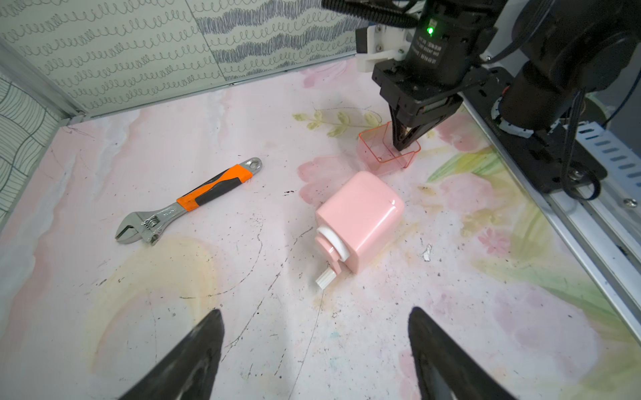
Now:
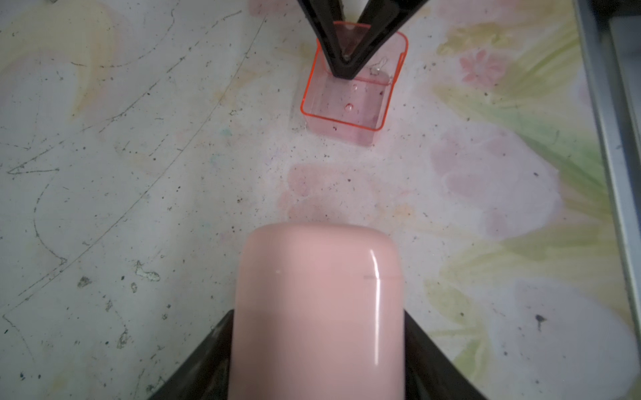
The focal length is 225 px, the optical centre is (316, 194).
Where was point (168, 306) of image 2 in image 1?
out of view
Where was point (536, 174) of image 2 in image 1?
[570, 316]
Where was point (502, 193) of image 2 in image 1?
[557, 337]
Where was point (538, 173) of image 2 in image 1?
[571, 315]
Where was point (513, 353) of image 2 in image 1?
out of view
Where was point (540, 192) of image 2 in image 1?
[580, 330]
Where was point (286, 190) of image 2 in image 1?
[403, 378]
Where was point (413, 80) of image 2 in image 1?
[455, 259]
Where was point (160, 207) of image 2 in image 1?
out of view
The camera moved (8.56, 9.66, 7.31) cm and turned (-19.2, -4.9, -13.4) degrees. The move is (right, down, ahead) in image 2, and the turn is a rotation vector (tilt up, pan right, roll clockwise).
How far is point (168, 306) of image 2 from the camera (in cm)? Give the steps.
Match in image 1: out of view, so can't triangulate
Depth ≈ 15.0 cm
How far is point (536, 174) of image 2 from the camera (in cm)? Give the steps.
Match in image 1: (570, 316)
Lens distortion: small, but non-square pixels can throw off triangulation
Depth ≈ 13.9 cm
